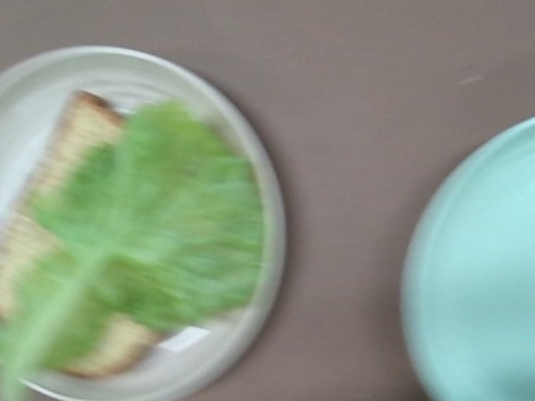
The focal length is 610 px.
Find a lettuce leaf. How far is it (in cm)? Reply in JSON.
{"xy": [157, 219], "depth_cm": 31.6}
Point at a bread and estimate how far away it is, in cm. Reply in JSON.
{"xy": [91, 124], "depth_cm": 33.3}
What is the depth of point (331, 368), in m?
0.356
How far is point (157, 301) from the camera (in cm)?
32.6
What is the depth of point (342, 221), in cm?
34.8
